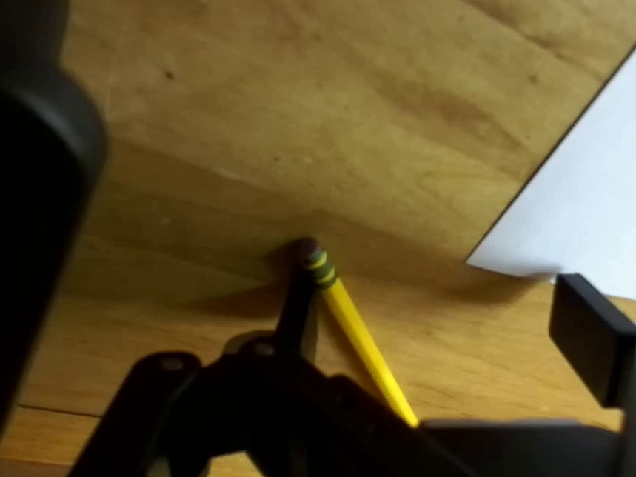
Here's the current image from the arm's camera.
Operator: Can you tell me whether pixel column 377, row 37 or pixel column 551, row 244 is closer to the camera?
Robot: pixel column 377, row 37
Operator: Does the camera see pixel column 198, row 252 at a greater distance than pixel column 497, row 114? (Y/N)
Robot: Y
Operator: In this picture, how far from the camera is pixel column 51, row 380, in cm?
Robot: 19.0
Operator: camera to pixel column 114, row 174 distance pls
(Unit: cm)
Robot: 12.6
Operator: Compute the norm of the vector from pixel column 114, row 174 to pixel column 551, row 244. (Unit: cm)
Robot: 11.7
Operator: Please report the distance between the lens and pixel column 506, row 434. (Unit: cm)
Robot: 9.3
